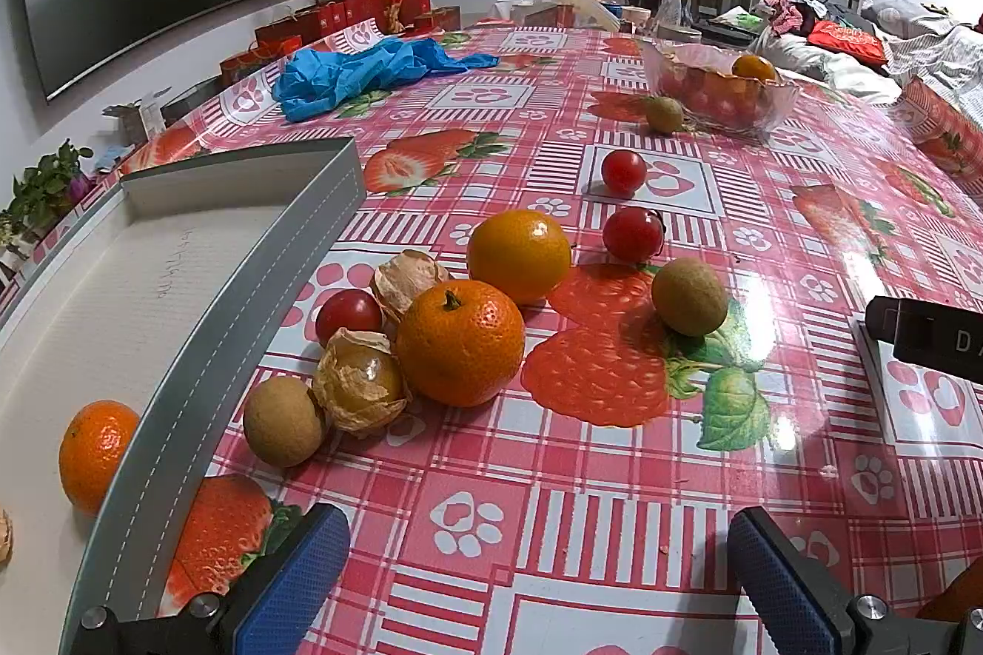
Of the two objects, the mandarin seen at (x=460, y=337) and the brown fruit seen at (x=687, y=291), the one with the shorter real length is the brown fruit.
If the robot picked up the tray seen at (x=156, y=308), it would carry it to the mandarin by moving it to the right in the frame.
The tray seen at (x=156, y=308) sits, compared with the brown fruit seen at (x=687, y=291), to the left in the photo.
